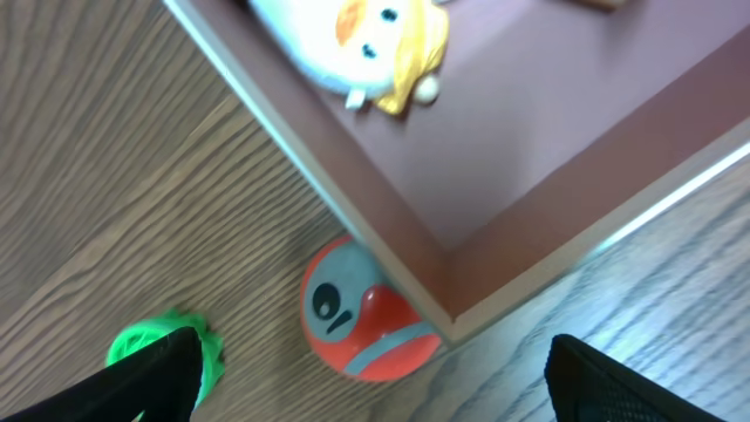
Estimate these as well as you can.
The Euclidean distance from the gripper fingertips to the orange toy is 3 cm.
